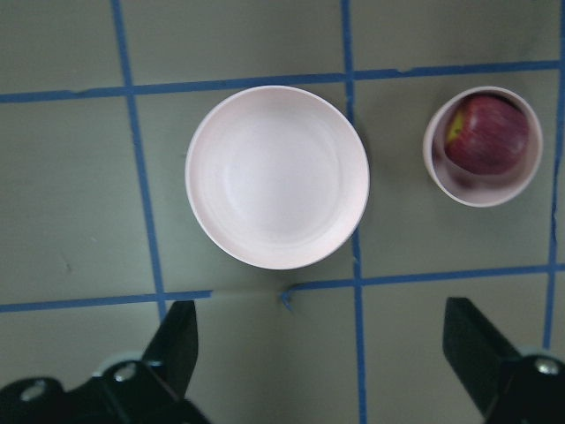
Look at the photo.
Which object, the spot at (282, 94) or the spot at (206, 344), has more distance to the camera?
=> The spot at (206, 344).
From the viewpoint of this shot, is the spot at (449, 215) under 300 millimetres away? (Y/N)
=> N.
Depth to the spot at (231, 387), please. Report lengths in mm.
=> 529 millimetres.
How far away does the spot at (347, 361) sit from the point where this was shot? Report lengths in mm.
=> 527 millimetres.
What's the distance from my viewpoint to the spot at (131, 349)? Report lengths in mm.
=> 512 millimetres.
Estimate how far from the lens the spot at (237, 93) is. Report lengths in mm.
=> 454 millimetres.
